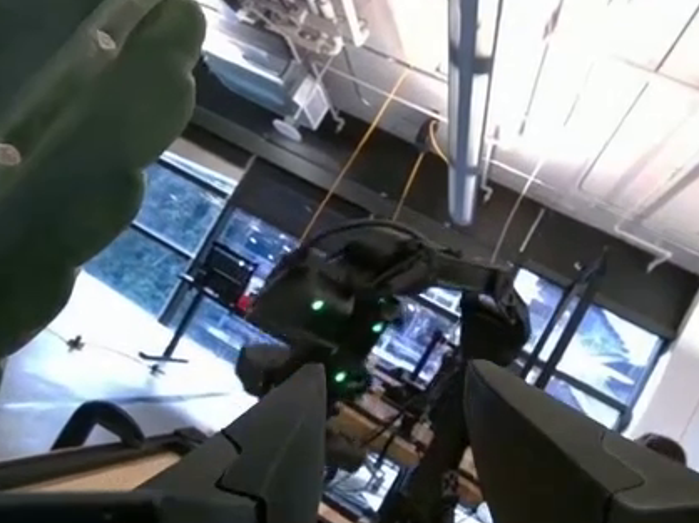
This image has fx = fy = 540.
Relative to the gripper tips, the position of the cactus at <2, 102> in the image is higher.
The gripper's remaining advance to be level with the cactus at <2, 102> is 22 mm.
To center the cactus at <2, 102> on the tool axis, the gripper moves 82 mm left and 54 mm up.
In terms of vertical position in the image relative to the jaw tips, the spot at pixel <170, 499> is further down.
